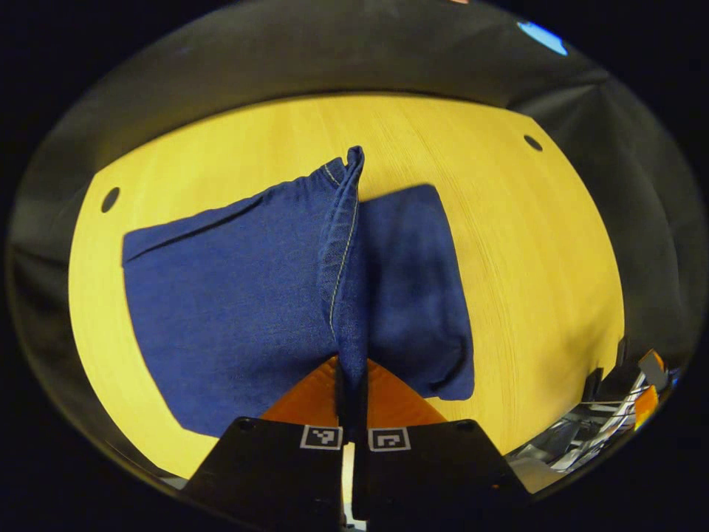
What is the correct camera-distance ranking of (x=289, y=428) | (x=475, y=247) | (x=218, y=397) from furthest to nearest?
(x=475, y=247) > (x=218, y=397) > (x=289, y=428)

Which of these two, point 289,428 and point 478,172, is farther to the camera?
point 478,172

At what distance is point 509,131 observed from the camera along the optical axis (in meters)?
0.29

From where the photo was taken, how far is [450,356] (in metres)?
0.18

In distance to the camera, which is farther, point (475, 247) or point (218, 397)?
point (475, 247)

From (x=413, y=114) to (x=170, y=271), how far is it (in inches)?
15.61

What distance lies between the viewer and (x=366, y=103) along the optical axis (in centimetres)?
28.5

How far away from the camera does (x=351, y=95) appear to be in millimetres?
288

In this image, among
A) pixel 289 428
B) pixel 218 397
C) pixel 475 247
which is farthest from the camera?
pixel 475 247

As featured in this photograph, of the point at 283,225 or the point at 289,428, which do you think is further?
the point at 283,225

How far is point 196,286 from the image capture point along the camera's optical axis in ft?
0.62

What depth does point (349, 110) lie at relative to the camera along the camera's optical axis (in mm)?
279

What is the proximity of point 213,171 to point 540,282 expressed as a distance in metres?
0.45

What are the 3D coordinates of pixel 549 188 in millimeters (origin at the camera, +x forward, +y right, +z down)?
(263, 310, -143)

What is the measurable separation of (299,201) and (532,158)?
1.270ft

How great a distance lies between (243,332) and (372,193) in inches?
7.91

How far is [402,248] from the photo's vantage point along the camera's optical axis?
20.9 centimetres

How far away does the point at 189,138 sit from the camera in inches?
10.51

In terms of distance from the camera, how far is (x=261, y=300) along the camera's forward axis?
7.35 inches

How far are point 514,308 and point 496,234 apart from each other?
3.85 inches

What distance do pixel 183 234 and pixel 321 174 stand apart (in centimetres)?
16.6

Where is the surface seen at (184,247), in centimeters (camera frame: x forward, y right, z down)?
(20.2, -17.9, -2.3)

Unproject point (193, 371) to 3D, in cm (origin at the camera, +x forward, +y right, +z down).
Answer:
(16.5, -15.4, 11.2)
